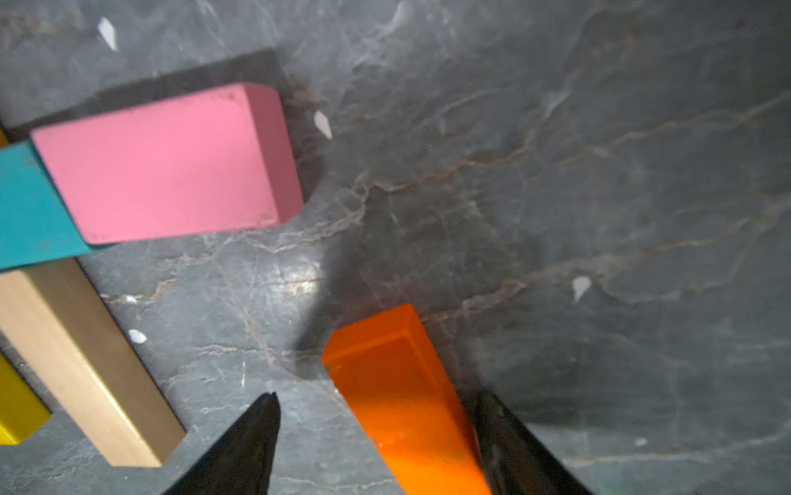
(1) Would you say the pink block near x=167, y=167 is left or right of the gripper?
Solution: left
